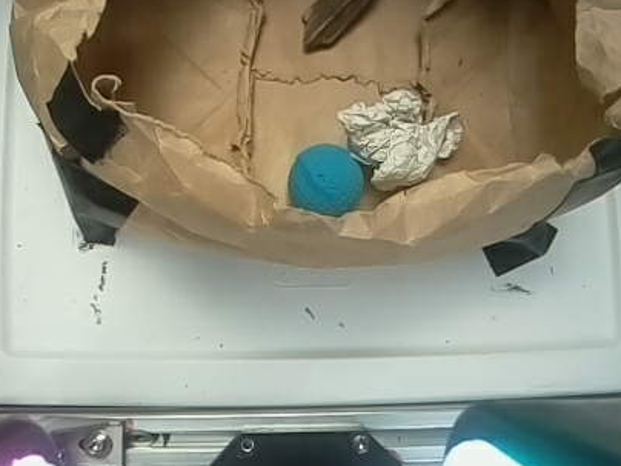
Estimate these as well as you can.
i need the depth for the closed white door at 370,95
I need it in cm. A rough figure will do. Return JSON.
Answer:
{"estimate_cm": null}
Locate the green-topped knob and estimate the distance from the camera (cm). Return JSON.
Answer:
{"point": null, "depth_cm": null}
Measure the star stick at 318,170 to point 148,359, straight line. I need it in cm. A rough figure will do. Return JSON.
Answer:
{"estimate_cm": null}
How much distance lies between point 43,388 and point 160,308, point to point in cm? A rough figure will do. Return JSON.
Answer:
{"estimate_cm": 8}
